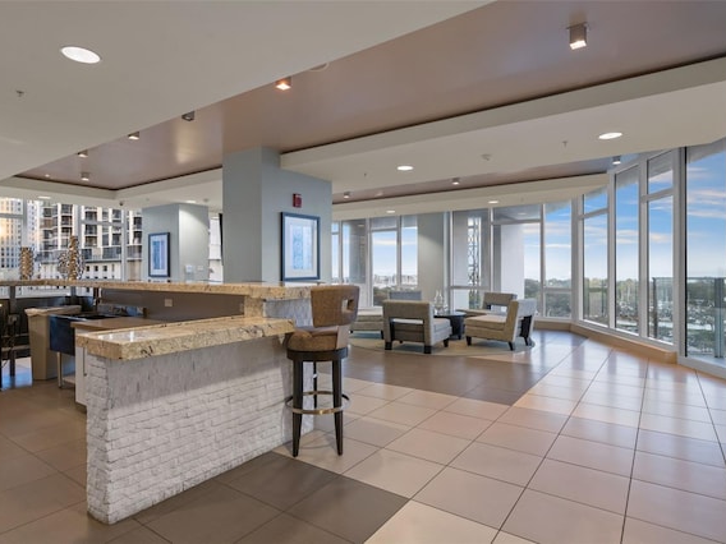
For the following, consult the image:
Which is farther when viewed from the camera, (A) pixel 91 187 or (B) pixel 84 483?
(A) pixel 91 187

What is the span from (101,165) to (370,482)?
19.2ft

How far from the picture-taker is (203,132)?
4.62 m

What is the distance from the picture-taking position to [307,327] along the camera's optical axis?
9.77 ft

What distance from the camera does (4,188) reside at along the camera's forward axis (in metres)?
6.43

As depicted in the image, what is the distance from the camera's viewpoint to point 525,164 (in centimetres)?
548

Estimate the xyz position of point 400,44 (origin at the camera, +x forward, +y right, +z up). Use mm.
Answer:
(2836, 246, 1501)

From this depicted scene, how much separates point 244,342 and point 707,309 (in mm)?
5778

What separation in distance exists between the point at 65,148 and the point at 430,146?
3757 mm

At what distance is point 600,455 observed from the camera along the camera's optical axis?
9.74ft

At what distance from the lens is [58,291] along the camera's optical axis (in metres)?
6.83

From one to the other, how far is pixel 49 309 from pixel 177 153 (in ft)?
7.82

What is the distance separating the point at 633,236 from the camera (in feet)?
23.3

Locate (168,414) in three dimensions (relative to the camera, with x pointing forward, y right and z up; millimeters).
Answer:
(2368, -1084, -791)

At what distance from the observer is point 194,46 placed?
2.40m

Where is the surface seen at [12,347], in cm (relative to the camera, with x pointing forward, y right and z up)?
(517, -430, -93)

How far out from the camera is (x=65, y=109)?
3.31m

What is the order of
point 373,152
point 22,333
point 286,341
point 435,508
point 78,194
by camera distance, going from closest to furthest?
point 435,508, point 286,341, point 373,152, point 22,333, point 78,194

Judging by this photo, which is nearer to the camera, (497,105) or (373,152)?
(497,105)

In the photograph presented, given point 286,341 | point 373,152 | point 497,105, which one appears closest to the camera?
point 286,341

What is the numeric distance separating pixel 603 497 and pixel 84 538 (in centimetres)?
267

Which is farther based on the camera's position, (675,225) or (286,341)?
(675,225)

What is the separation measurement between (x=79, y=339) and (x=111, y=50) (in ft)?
5.34
